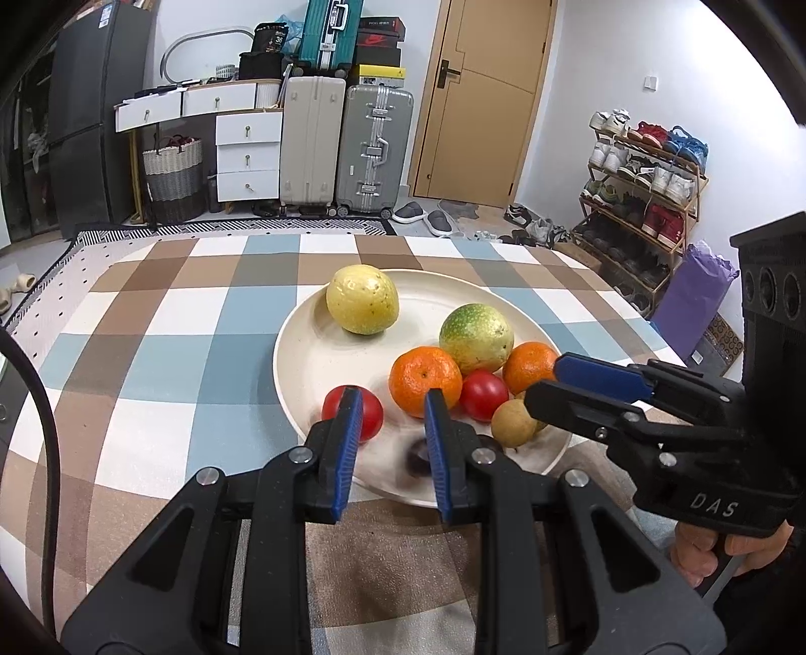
(1) If I crop a thin strip at a time from the right side, which of the red tomato at <485, 392> or the yellow fruit at <362, 297> stays in the picture longer?
a) the yellow fruit
b) the red tomato
Solution: a) the yellow fruit
(2) To start with the rightmost of the two items in the image, which should the arm pick up, the red tomato at <485, 392> or the yellow fruit at <362, 297>?
a) the red tomato
b) the yellow fruit
Solution: a) the red tomato
